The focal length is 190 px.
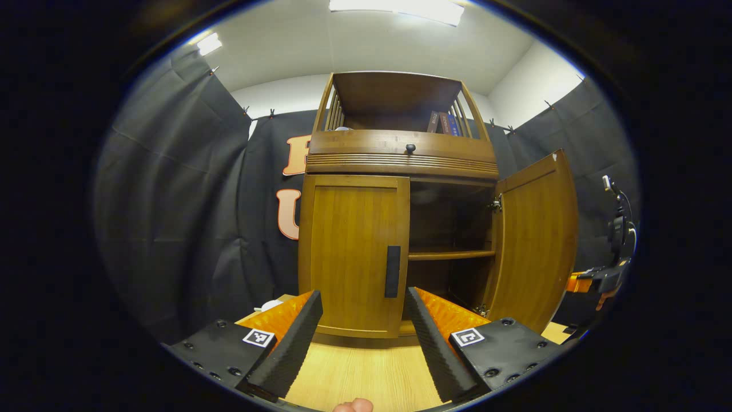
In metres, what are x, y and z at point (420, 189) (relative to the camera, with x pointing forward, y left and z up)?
(0.585, -0.183, 0.075)

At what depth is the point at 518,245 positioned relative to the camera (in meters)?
0.333

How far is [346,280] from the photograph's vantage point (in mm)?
443

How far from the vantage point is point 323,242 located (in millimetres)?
462

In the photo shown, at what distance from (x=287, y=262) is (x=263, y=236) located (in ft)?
0.847

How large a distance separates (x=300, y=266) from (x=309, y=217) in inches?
6.14

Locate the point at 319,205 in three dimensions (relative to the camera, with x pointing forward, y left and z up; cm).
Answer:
(47.6, 12.1, 1.3)

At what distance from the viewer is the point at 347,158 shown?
1.623 feet

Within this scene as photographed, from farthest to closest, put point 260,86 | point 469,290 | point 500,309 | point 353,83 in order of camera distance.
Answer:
point 260,86, point 353,83, point 469,290, point 500,309

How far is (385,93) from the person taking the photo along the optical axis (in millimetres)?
749

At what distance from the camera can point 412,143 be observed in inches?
18.31

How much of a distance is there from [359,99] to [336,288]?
97.8cm

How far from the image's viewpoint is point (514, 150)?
0.897 meters

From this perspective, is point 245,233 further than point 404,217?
Yes

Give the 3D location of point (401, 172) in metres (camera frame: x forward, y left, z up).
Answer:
(0.475, -0.099, 0.113)

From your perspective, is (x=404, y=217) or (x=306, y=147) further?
(x=306, y=147)

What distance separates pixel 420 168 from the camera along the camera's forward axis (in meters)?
0.473

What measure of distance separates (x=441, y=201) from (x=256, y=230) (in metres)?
1.083

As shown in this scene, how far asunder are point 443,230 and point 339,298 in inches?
22.86

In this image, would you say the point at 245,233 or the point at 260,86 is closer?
the point at 245,233

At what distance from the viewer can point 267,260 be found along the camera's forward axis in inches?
39.99

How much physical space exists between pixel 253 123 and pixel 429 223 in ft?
5.055

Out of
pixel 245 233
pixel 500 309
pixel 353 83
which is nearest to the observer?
pixel 500 309
